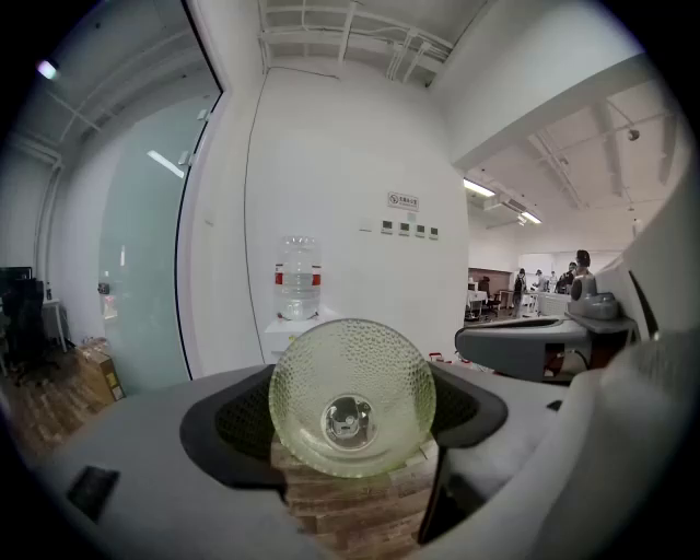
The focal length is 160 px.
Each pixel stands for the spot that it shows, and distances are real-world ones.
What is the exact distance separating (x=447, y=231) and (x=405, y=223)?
1.394 ft

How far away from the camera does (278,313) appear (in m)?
0.85

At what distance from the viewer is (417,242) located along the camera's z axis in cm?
119.6

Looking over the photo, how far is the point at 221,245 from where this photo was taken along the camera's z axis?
899mm

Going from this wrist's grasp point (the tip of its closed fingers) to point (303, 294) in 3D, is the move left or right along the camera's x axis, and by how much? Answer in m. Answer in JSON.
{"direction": "left", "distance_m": 0.247}

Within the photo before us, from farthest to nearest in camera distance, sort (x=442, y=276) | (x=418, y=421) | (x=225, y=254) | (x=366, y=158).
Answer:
(x=442, y=276) → (x=366, y=158) → (x=225, y=254) → (x=418, y=421)

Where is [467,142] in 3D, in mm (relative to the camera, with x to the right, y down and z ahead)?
(1087, -1278, 1078)

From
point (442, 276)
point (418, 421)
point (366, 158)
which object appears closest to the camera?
point (418, 421)

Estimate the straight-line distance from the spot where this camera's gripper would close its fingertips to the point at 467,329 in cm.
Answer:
9.9

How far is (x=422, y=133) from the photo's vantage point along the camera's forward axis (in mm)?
1189

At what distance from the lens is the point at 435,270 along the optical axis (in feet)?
4.07

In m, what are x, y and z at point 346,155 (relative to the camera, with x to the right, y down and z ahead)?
(-0.034, -0.917, 1.054)

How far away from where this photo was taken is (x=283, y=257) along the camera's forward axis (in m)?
0.80

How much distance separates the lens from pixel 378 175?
1114 millimetres

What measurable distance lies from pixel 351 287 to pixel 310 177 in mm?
807

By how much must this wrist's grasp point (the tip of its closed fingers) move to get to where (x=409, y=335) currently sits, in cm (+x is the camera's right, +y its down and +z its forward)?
(45.0, 38.1, 110.2)

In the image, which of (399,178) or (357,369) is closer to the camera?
(357,369)

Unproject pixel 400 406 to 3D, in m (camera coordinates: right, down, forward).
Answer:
(0.032, 0.080, 0.087)

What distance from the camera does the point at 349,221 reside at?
108.5cm

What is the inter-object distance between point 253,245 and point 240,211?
25.1 centimetres

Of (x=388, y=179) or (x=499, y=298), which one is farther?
(x=499, y=298)

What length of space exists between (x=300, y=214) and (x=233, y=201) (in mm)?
469

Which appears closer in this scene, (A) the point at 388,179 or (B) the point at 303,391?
(B) the point at 303,391

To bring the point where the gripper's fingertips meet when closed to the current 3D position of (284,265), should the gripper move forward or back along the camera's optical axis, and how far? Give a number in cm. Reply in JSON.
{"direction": "forward", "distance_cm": 68.3}

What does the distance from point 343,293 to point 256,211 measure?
2.608 ft

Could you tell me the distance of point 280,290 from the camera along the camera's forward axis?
80.4cm

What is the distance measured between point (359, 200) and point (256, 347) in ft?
4.03
